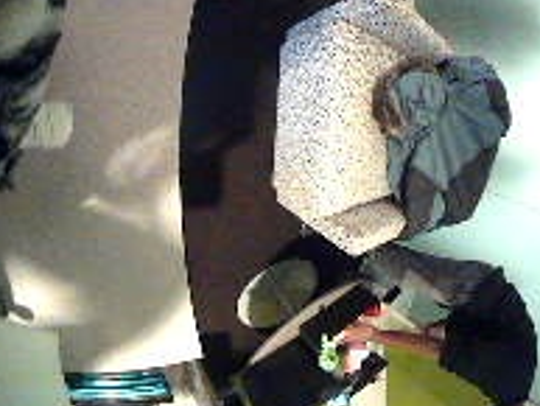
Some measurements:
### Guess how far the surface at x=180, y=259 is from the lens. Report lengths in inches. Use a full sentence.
From the lens, the surface at x=180, y=259 is about 6.7 in away.

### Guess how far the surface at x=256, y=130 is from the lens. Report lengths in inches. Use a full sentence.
From the lens, the surface at x=256, y=130 is about 36.6 in away.

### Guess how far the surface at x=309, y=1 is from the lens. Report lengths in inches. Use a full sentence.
From the lens, the surface at x=309, y=1 is about 30.4 in away.

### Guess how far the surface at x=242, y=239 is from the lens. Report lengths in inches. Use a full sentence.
From the lens, the surface at x=242, y=239 is about 44.0 in away.

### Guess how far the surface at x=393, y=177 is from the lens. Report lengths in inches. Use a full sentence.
From the lens, the surface at x=393, y=177 is about 30.3 in away.

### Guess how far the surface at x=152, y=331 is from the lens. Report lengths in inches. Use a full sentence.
From the lens, the surface at x=152, y=331 is about 7.2 in away.

